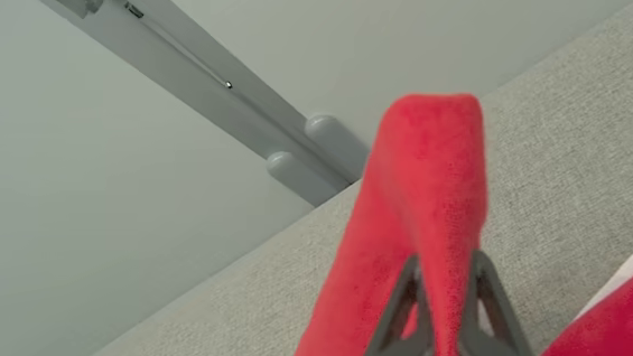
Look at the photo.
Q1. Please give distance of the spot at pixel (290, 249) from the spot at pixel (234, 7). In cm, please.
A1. approximately 30.6 cm

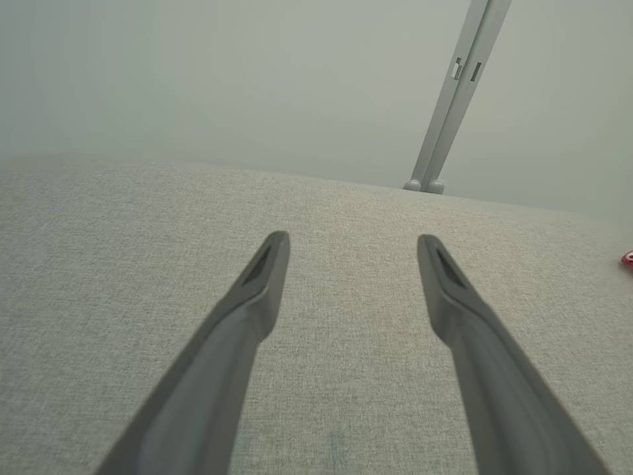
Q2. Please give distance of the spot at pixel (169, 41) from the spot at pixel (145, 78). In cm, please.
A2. approximately 7.6 cm

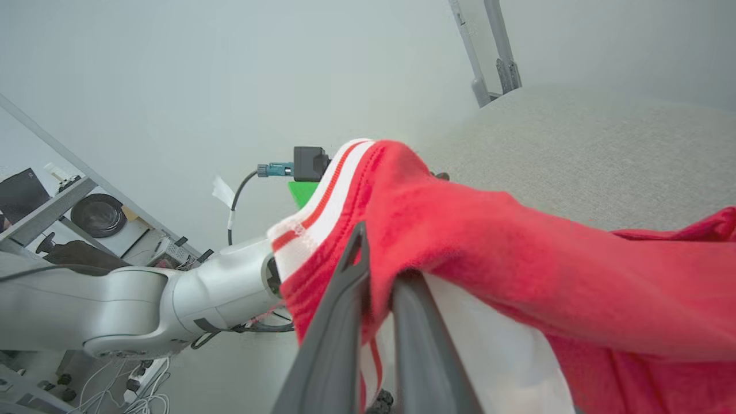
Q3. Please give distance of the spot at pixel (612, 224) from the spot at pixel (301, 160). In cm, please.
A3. approximately 31.8 cm

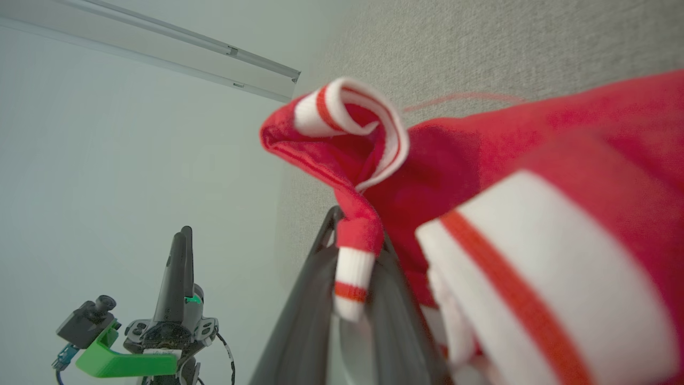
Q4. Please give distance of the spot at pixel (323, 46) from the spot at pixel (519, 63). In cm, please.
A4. approximately 32.8 cm

